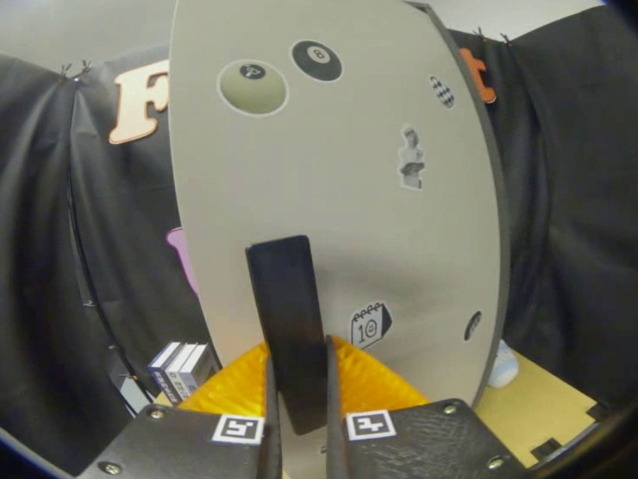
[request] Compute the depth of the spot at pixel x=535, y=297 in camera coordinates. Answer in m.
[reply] 0.925m from the camera.
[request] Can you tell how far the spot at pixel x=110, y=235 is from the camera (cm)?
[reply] 71.1cm, roughly.
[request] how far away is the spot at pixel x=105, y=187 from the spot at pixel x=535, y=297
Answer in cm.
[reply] About 168.5cm, straight-line.
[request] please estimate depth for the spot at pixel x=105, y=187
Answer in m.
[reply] Looks like 0.691m.
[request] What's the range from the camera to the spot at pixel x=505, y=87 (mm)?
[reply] 759mm or so.
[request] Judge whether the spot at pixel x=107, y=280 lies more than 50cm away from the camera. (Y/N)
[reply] Y
